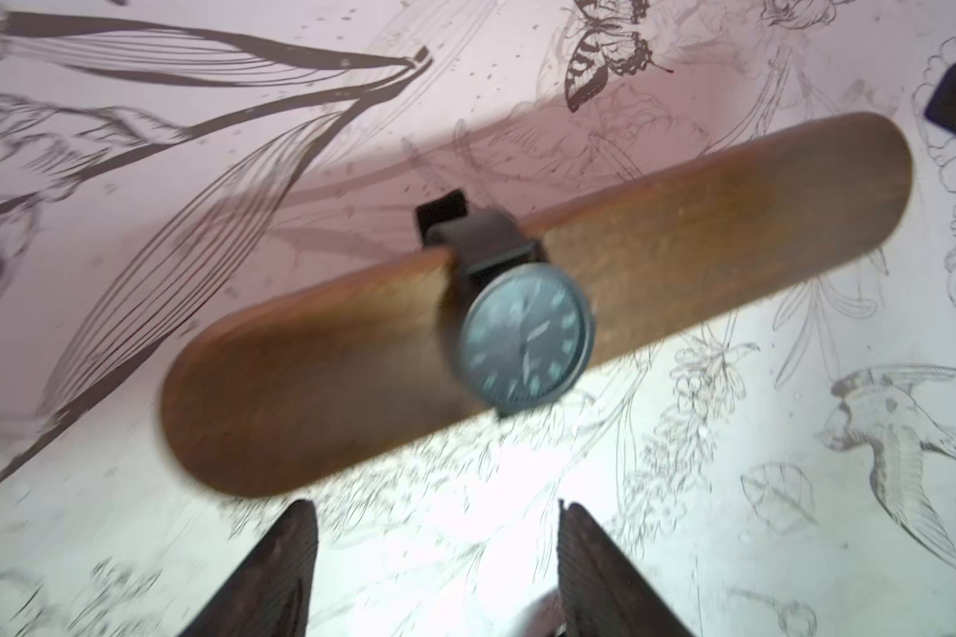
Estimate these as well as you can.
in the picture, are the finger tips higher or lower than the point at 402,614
higher
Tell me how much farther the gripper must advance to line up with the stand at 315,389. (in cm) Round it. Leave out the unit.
3
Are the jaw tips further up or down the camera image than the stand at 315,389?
down
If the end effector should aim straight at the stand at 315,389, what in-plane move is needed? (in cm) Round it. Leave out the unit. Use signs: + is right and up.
(-3, +2)
